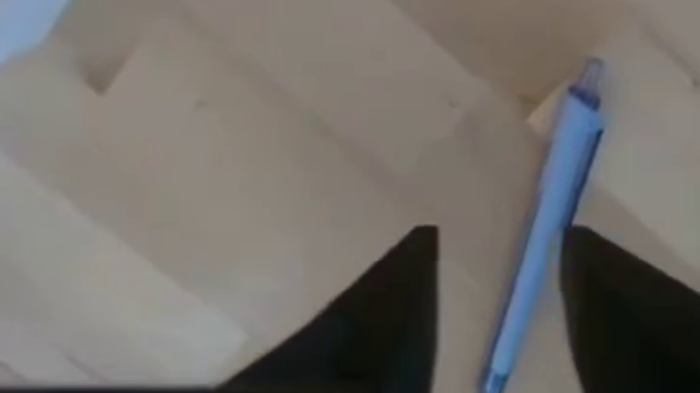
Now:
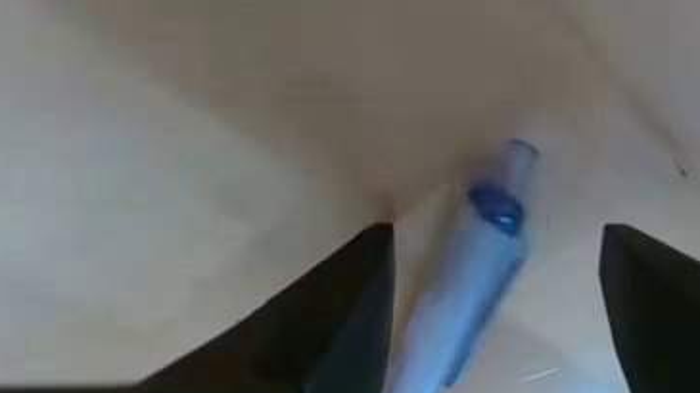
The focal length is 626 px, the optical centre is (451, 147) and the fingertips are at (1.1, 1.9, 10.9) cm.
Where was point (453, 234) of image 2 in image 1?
[561, 120]
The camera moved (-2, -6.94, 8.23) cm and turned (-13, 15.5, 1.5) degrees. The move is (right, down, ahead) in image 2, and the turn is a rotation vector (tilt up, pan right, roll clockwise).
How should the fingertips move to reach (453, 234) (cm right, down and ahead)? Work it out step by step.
Match in image 1: (561, 120)
Lens distortion: small
Corrected for the turn = (561, 120) rotated by (13, -15.5, -1.5) degrees = (388, -27)
Disparity in y = -27 - 234 = -261 px
Pixels from centre = -27 - 147 = -174 px
Depth = (focal length * move down - pixels from centre * move ahead) / disparity = (626 * (-6.94) - (-174) * 8.23) / (-261) = (-4344.44 - (-1432.02)) / (-261) = -2912.42 / (-261) = 11.2 cm
Right of the camera = (x - centre x) * depth / focal length = (453 - 451) * 11.2 / 626 = 0.0 cm
Down from the camera = (y - centre y) * depth / focal length = (234 - 147) * 11.2 / 626 = 1.6 cm
Offset = (right, down, depth) - fingertips = (0.0, 1.6, 11.2) - (1.1, 1.9, 10.9) = (-1.1, -0.3, 0.3) cm
Between the fingers? yes
